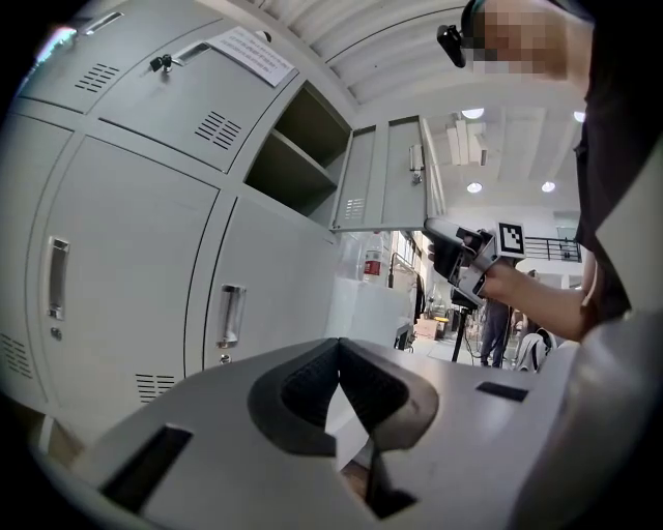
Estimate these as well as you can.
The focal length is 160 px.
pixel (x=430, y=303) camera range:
383.6 centimetres
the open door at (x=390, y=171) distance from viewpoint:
42.0 centimetres
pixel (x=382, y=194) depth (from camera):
40.7 centimetres
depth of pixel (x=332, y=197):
51.8 centimetres
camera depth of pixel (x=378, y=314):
55.5 centimetres
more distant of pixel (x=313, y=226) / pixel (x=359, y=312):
pixel (x=359, y=312)
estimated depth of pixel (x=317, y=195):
56.1 centimetres
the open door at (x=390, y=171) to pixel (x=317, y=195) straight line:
27.3 centimetres
